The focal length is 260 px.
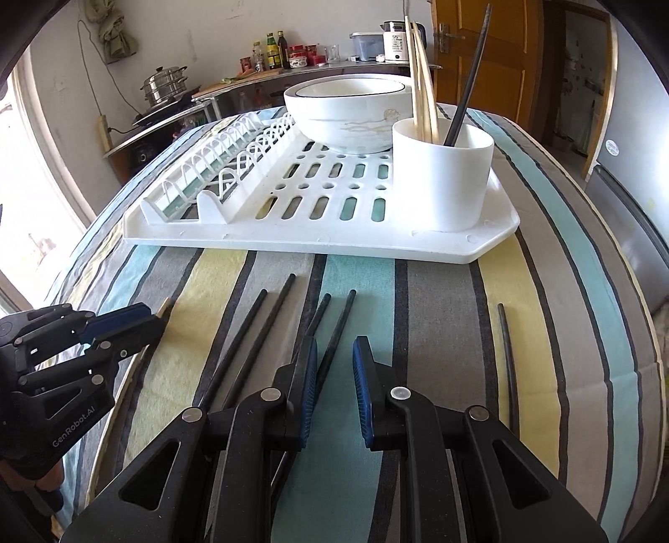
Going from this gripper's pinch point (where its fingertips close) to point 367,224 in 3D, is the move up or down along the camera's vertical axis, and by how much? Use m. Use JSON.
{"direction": "up", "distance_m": 0.075}

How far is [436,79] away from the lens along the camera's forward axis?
969 millimetres

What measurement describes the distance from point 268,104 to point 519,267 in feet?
5.169

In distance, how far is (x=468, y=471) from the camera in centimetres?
5.0

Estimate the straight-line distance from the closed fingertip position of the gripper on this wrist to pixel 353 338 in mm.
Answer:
13

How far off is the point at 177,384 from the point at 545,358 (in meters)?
0.219

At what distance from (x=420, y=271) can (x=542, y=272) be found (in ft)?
0.331

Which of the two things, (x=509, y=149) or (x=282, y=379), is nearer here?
(x=282, y=379)

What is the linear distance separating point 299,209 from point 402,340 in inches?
4.97

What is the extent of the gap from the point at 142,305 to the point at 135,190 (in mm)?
319

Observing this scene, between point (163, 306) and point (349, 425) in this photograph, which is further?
point (163, 306)

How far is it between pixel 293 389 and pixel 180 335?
0.106m

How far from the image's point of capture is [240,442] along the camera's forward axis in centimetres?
5.5

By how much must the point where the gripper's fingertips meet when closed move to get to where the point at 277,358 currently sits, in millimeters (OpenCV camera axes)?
(-30, 5, 2)

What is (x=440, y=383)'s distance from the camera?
113 mm

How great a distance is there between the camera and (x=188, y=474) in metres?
0.043

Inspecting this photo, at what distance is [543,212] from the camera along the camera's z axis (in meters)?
0.181

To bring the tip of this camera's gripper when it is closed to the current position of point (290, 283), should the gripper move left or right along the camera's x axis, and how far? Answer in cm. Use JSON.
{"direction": "left", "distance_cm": 2.7}

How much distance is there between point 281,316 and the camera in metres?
0.146

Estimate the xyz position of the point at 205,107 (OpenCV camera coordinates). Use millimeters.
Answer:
(-601, -818, 905)

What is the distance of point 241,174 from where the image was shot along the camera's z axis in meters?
0.251

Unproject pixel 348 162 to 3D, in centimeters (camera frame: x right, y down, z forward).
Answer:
(1.6, -12.0, 24.1)

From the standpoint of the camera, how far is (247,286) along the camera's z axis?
0.164 meters

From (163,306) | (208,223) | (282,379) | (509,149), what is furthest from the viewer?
(509,149)

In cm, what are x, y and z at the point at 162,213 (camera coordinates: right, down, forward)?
(-16.4, -6.5, 20.4)

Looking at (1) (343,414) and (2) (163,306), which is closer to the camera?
(1) (343,414)

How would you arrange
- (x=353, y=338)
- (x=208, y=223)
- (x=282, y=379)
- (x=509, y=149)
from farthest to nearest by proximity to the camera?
1. (x=509, y=149)
2. (x=208, y=223)
3. (x=353, y=338)
4. (x=282, y=379)
